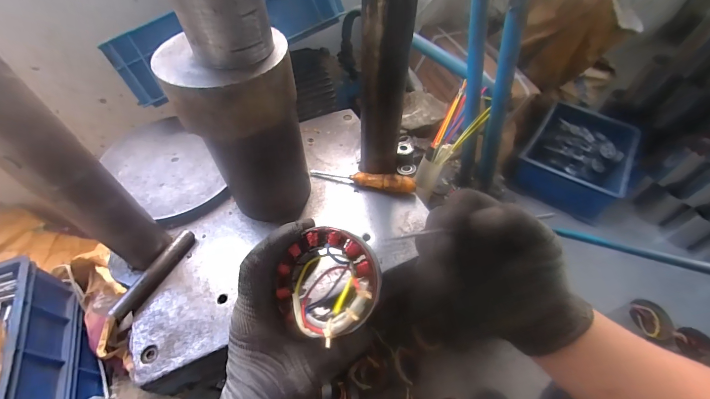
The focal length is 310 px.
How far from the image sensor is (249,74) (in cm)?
32.0

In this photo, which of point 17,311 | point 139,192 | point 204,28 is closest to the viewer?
point 204,28

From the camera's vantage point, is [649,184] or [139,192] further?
[649,184]

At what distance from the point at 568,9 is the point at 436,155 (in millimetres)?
565

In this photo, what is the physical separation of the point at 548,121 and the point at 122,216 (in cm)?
124.1

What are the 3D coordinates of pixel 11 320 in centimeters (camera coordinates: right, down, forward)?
(-62.2, 21.8, 56.0)

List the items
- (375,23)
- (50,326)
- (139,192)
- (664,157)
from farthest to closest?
1. (664,157)
2. (50,326)
3. (139,192)
4. (375,23)

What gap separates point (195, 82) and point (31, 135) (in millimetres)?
151

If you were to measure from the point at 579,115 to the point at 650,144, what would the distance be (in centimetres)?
22.0

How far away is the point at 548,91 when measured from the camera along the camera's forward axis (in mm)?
1097

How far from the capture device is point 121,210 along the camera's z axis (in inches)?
15.33

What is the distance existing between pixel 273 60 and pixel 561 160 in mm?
1087

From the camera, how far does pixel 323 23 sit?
1.941ft

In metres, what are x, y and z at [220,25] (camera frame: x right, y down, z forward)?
(-0.128, -0.164, 0.293)

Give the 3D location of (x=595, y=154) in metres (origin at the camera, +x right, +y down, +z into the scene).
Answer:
(0.808, -0.152, 1.041)

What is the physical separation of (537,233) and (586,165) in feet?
3.414

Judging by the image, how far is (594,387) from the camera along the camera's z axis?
0.247m

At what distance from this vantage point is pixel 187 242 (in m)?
0.471

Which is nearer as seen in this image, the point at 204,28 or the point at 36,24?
the point at 204,28

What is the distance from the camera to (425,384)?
750 mm

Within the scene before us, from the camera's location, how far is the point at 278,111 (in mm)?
371

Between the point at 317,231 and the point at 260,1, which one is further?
the point at 260,1

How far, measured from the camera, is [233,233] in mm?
496
